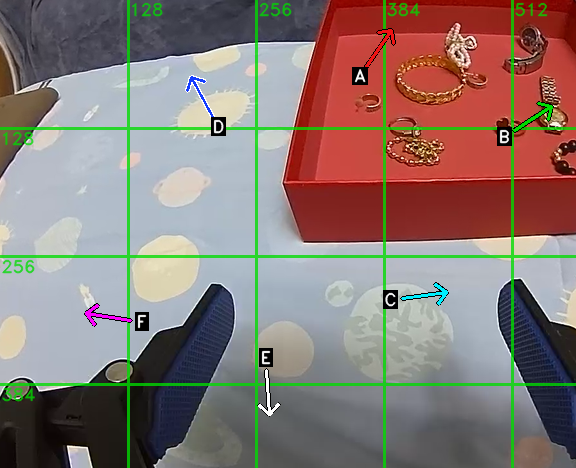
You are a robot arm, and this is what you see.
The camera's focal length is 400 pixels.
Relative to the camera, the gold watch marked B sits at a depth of 237 mm.
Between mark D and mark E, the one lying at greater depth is mark D.
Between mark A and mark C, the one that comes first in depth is mark C.
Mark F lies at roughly 223 mm from the camera.
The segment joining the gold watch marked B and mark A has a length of 170 mm.
